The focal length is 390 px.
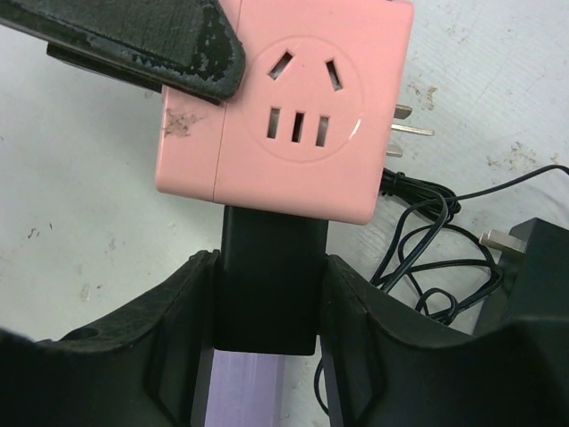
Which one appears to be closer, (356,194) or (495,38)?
(356,194)

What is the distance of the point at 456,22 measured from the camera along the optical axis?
9.67 inches

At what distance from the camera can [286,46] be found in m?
0.093

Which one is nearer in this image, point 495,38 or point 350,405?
point 350,405

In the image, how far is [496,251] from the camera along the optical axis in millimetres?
221

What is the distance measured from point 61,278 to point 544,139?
321 millimetres

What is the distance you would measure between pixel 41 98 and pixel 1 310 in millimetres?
159

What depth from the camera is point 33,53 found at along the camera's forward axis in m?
0.297

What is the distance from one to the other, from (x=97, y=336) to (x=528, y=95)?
0.259 metres

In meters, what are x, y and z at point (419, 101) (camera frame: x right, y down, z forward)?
(0.083, -0.069, 0.242)

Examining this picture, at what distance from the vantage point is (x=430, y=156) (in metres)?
0.236

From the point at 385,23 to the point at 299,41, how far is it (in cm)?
2.1

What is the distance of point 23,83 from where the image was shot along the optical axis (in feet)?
0.965

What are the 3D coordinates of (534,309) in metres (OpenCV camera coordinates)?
(0.118, 0.045, 0.185)

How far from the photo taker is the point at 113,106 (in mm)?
277

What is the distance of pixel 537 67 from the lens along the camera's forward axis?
0.234 metres

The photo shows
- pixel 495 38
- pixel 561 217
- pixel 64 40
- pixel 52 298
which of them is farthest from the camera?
pixel 52 298

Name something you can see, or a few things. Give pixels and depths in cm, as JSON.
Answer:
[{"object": "black plug", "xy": [269, 276], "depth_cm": 12.5}]
